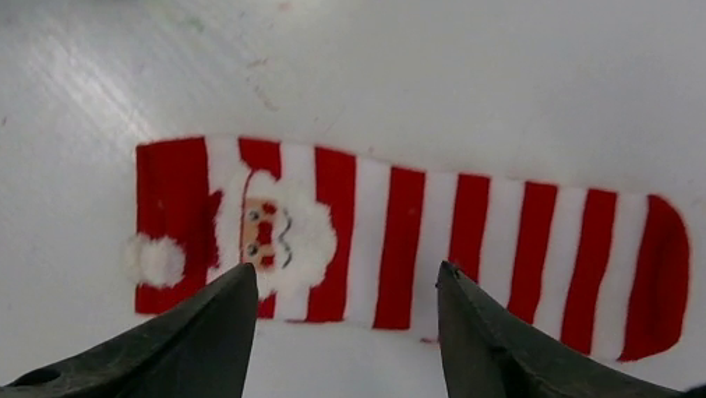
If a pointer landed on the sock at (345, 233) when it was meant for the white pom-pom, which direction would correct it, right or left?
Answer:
left
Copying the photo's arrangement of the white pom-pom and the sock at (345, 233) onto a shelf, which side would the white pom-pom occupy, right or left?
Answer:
left
